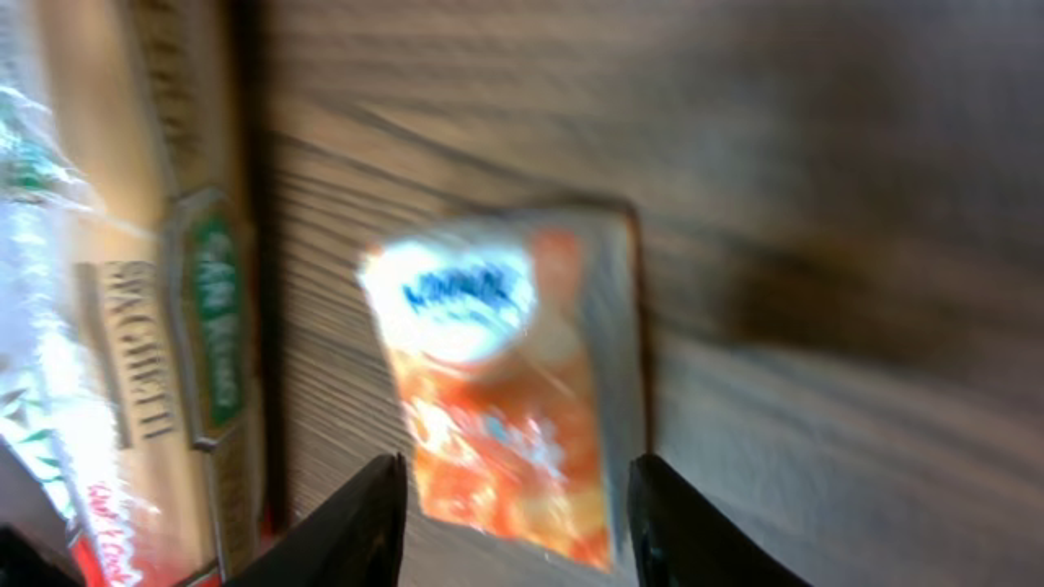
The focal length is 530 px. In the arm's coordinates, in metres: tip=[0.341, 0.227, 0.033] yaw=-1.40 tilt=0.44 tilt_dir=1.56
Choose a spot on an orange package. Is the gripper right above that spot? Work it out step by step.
Orange package: pixel (501, 291)
Going straight down, the gripper lands at: (531, 463)
Error right in the image ≈ -0.008 m
Error up in the image ≈ 0.032 m
Image right, in the arm's axes = (cos(yaw), sin(yaw)) = (cos(-1.40), sin(-1.40)) = (0.170, -0.985)
Image up, in the arm's axes = (-sin(yaw), cos(yaw)) = (0.985, 0.170)
Move = error right × image right + error up × image up = -0.008 × (0.170, -0.985) + 0.032 × (0.985, 0.170) = (0.030, 0.013) m
New position = tip + move = (0.341, 0.227) + (0.030, 0.013) = (0.371, 0.240) m
Distance to move = √(0.030² + 0.013²) = 0.033 m
Lined up (within 0.02 m)? 0.033 ≥ 0.02, so no
